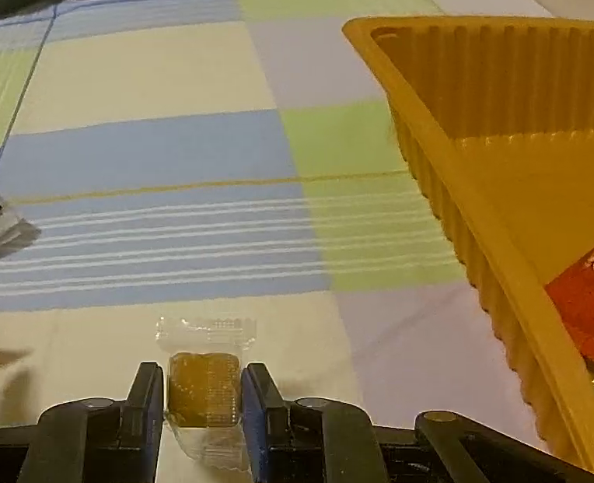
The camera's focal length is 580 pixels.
1. Find the distance between the spot at column 284, row 204 and the camera.
0.279 metres
2. Please compare the spot at column 256, row 246 and the spot at column 287, row 391 and say which is nearer to the camera.
the spot at column 287, row 391
3. Need the closer of the spot at column 227, row 306 and the spot at column 295, row 77 to the camera.
the spot at column 227, row 306
4. Depth to the spot at column 551, row 470, please.
0.074 metres
5. Give the depth of the spot at column 371, row 378 relative to the camera.
0.208 metres
6. what's the real distance the spot at column 551, row 470 to the spot at column 256, row 246
0.194 metres
